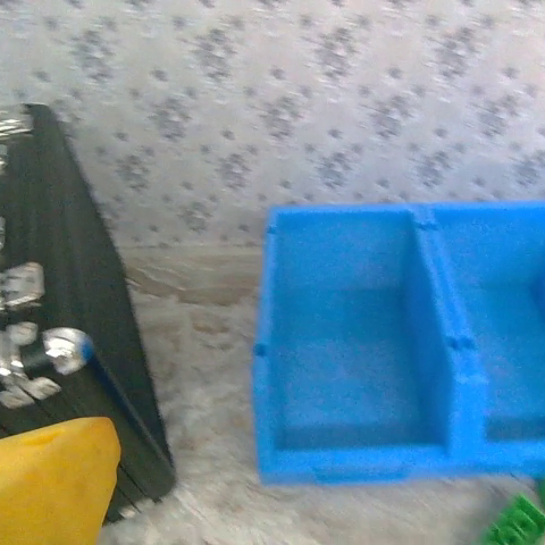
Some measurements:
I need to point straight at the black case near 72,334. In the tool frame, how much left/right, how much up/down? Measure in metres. 0.128 metres to the left, 0.047 metres down
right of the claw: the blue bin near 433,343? yes
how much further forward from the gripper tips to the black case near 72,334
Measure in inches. approximately 4.3 inches
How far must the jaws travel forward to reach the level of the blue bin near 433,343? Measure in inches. approximately 9.4 inches
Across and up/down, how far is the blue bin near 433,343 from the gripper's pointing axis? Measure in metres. 0.080 metres to the right, 0.138 metres down
